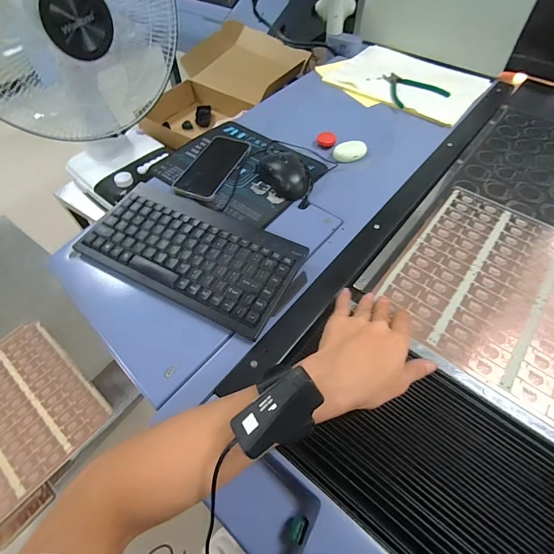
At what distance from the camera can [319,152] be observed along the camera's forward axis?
0.648 metres

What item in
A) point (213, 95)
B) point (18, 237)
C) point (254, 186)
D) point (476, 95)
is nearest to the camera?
point (254, 186)

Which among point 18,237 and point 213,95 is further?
point 213,95

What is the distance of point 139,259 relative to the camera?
435mm

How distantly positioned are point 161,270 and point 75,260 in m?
0.135

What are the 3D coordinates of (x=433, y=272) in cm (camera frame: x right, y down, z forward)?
(21.3, -0.6, 44.3)

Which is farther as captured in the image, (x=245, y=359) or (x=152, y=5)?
(x=152, y=5)

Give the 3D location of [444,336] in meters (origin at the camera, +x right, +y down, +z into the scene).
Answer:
(0.201, 0.071, 0.388)

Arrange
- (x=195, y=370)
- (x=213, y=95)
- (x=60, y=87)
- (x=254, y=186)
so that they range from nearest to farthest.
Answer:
(x=195, y=370), (x=254, y=186), (x=60, y=87), (x=213, y=95)

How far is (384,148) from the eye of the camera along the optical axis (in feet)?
2.037

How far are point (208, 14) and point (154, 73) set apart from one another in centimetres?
83.0

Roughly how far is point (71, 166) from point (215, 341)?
85.2cm

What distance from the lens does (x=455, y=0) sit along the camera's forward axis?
0.751 metres

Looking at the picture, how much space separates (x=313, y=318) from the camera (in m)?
0.407

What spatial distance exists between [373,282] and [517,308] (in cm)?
17.8

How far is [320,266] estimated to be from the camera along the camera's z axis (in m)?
0.453

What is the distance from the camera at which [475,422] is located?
1.096 ft

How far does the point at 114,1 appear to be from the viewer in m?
0.695

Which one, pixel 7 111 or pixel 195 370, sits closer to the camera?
pixel 195 370

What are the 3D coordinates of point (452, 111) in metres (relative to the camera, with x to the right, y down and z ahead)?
(0.353, -0.333, 0.654)

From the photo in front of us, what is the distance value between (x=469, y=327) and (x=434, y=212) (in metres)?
0.197

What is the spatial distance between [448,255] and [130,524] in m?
0.467

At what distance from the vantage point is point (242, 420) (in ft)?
0.790
